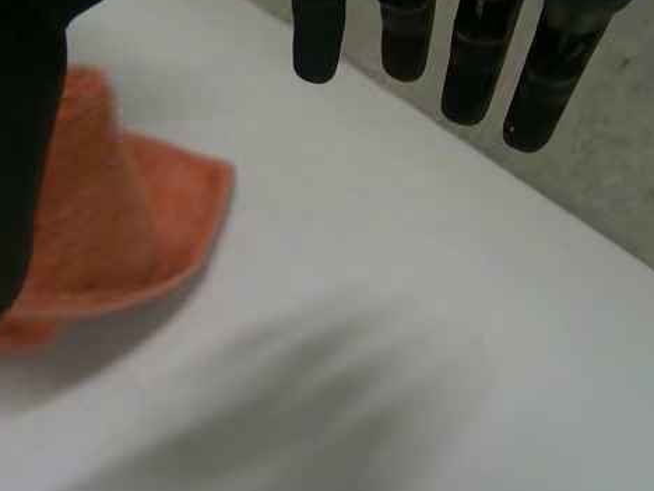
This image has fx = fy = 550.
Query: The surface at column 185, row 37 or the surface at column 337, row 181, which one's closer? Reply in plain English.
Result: Between the surface at column 337, row 181 and the surface at column 185, row 37, the one closer to the camera is the surface at column 337, row 181.
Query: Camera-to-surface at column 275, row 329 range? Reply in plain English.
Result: The range from the camera to the surface at column 275, row 329 is 11.0 inches.
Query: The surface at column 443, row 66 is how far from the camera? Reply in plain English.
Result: Relative to the camera, the surface at column 443, row 66 sits at a depth of 27.2 inches.
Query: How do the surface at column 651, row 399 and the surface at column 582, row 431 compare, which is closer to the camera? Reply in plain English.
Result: In the depth comparison of the surface at column 651, row 399 and the surface at column 582, row 431, the closer one is the surface at column 582, row 431.
